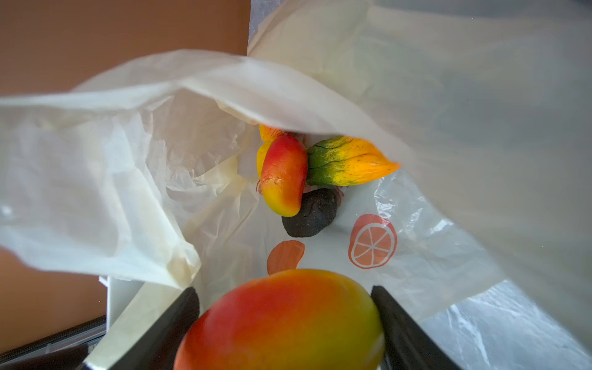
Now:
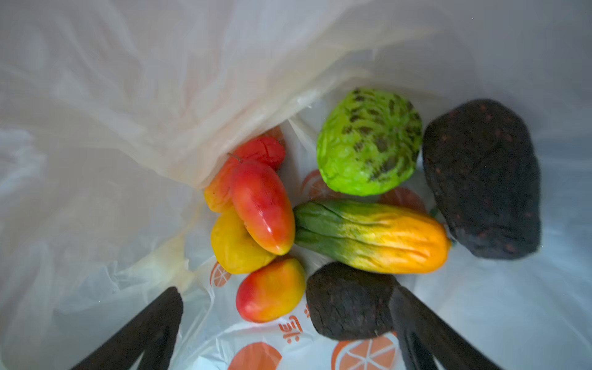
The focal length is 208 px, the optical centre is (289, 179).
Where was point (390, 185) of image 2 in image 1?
moved
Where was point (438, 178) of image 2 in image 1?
moved
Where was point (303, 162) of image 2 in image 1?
hidden
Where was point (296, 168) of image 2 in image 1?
hidden
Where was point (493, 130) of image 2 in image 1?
moved
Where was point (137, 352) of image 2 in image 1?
on the gripper
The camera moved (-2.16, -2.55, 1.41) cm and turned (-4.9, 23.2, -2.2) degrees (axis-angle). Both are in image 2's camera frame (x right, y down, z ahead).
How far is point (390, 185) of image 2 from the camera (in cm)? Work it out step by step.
Same point in image 1: it moved, so can't triangulate
Depth by eye ≈ 12.4 cm
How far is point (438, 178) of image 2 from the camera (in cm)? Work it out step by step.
Same point in image 1: it moved, so can't triangulate
Depth by eye ≈ 11.9 cm
